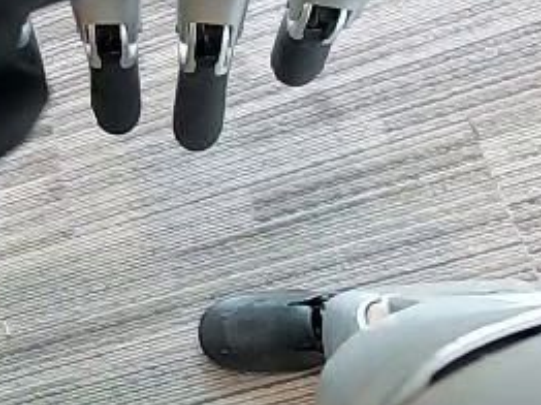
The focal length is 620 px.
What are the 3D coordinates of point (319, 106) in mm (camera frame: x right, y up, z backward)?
(43, 88, -584)

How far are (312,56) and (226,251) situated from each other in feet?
1.33

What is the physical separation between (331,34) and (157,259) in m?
0.43

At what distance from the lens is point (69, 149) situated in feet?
1.95

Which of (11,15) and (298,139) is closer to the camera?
(11,15)

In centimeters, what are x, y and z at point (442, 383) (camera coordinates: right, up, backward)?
(3.8, -4.0, -15.5)

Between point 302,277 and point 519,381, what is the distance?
16.82 inches

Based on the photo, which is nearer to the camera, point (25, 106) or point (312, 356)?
point (25, 106)

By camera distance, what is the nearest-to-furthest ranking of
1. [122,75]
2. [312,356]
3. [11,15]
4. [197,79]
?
[11,15], [122,75], [197,79], [312,356]

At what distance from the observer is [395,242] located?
55.8cm

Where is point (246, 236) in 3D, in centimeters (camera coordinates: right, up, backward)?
(-2.2, -3.0, -56.8)

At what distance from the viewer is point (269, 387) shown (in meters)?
0.55

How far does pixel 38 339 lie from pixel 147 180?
17.9 cm

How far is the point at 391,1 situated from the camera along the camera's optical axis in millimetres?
595

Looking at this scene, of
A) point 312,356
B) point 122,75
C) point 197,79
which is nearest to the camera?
point 122,75

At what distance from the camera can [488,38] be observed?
1.909ft

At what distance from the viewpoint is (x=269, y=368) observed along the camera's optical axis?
0.54 m

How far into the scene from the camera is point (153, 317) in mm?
561

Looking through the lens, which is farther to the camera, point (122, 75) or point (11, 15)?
point (122, 75)

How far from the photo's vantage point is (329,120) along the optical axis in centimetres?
58.1

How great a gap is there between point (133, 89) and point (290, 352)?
40.6 cm

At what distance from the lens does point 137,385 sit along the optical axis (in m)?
0.55
